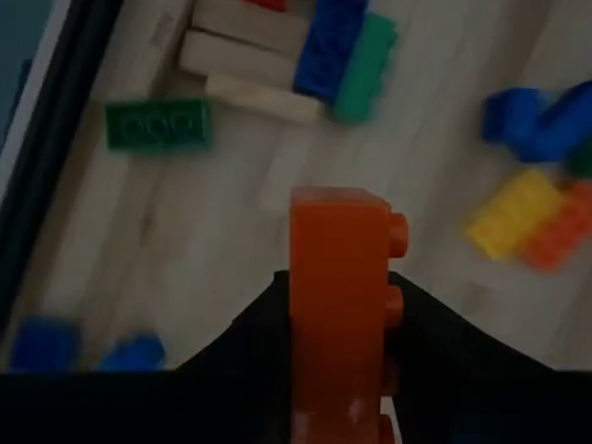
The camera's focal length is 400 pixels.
**Question:** If I tell someone standing where the camera is to look right of the green brick at 159,126 to find the orange brick at 336,284, is that correct advice?
**Answer:** yes

**Question:** Which of the green brick at 159,126 or the orange brick at 336,284 has the larger y coordinate if y increases upward in the image?
**Answer:** the green brick

**Question:** To stack the green brick at 159,126 on top of the orange brick at 336,284, which way across the picture must the green brick at 159,126 be moved, right or left?
**Answer:** right

**Question:** If the robot collected items in top-down order as shown in the photo, which of the green brick at 159,126 or the orange brick at 336,284 would be collected later?
**Answer:** the orange brick

